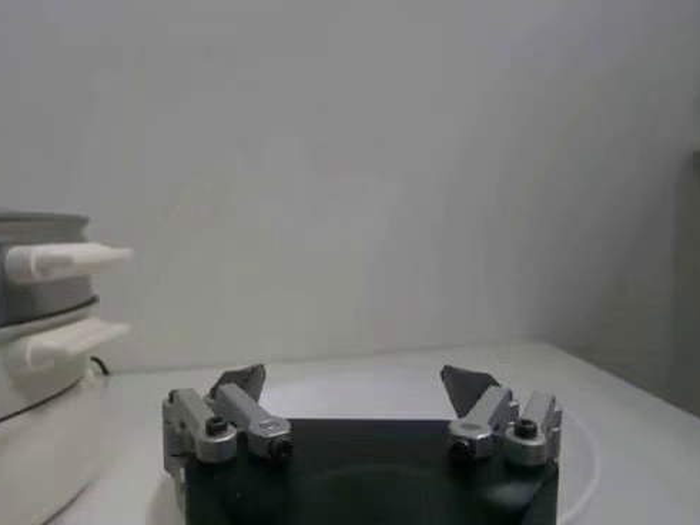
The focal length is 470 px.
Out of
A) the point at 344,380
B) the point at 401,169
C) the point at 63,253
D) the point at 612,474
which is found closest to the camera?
the point at 63,253

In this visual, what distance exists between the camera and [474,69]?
695 mm

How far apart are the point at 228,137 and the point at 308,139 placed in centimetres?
11.7

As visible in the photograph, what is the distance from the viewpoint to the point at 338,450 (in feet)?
0.48

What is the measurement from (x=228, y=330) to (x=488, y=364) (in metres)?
0.38

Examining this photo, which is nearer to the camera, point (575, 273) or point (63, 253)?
point (63, 253)

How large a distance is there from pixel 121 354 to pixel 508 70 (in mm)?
721

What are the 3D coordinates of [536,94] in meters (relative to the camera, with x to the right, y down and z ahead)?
(0.279, -0.251, 0.707)

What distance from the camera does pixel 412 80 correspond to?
69.0 cm

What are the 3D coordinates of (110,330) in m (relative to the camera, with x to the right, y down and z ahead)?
(-0.184, 0.052, 0.351)

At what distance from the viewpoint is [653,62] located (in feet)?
2.35

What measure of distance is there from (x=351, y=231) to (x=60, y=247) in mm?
447

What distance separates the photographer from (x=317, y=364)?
0.69 meters

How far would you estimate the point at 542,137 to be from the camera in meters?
0.71

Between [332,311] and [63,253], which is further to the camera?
[332,311]

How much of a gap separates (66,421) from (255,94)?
0.50m

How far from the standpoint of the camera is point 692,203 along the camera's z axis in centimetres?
74.2

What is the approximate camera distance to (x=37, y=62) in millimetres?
650

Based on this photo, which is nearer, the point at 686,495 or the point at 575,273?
the point at 686,495

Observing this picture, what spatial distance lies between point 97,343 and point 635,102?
788 millimetres

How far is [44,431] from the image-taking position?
0.32 metres

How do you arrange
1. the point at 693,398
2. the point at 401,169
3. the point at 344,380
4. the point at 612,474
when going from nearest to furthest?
1. the point at 612,474
2. the point at 344,380
3. the point at 401,169
4. the point at 693,398

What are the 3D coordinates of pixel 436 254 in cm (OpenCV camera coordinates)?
(13.2, -1.2, 71.9)
